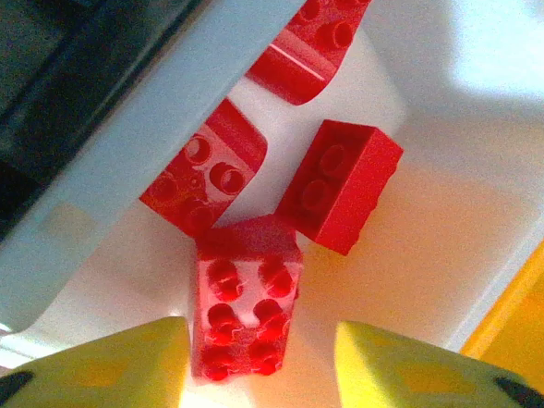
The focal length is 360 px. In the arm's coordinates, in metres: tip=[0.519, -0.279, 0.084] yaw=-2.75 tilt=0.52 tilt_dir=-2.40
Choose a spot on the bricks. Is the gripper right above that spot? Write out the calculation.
Bricks: at (339, 183)
Where the gripper would land: (230, 300)
Offset right in the picture ≈ 0.046 m
Offset up in the picture ≈ 0.030 m
Picture right, in the arm's axes = (cos(yaw), sin(yaw)) = (cos(-2.75), sin(-2.75)) = (-0.924, -0.382)
Picture up, in the arm's axes = (-sin(yaw), cos(yaw)) = (0.382, -0.924)
Move = offset right × picture right + offset up × picture up = 0.046 × (-0.924, -0.382) + 0.030 × (0.382, -0.924) = (-0.031, -0.045) m
Target = tip + move = (0.519, -0.279) + (-0.031, -0.045) = (0.488, -0.324) m
Length of the move = √((-0.031)² + (-0.045)²) = 0.055 m
Lined up (within 0.02 m)? 0.055 ≥ 0.02, so no
